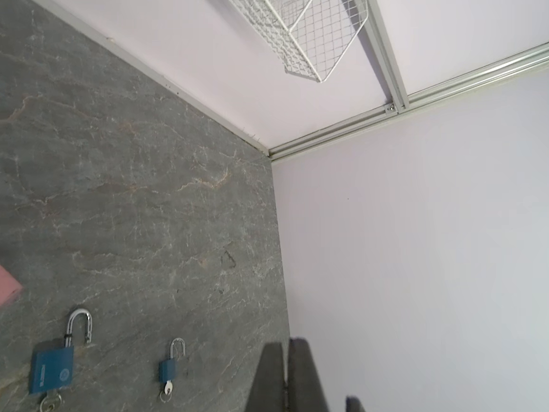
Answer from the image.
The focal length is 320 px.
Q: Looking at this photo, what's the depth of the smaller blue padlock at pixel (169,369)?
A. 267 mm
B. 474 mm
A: B
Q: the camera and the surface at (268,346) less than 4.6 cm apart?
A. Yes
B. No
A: B
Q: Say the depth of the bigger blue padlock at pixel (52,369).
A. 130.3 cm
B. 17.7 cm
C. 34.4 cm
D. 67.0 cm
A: C
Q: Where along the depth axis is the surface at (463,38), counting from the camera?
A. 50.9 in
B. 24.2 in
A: B
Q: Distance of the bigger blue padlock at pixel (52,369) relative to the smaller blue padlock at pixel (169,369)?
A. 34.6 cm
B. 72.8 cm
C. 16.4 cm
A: C
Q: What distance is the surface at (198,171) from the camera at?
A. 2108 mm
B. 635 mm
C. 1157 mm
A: B
